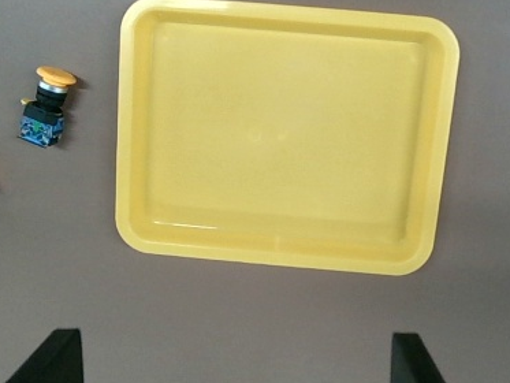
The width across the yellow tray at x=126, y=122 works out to 13.1 inches.
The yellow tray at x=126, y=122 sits 21.1 inches from the camera.
